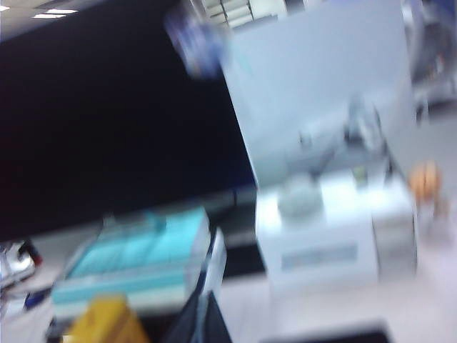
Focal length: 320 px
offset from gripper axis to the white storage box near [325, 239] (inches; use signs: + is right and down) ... 6, 11
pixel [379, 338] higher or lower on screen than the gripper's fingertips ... lower
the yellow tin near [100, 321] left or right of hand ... left
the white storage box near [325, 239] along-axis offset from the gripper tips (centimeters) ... 31
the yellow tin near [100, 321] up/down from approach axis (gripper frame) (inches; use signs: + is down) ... 12
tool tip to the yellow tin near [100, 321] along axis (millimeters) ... 190
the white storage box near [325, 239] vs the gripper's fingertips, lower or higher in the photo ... higher
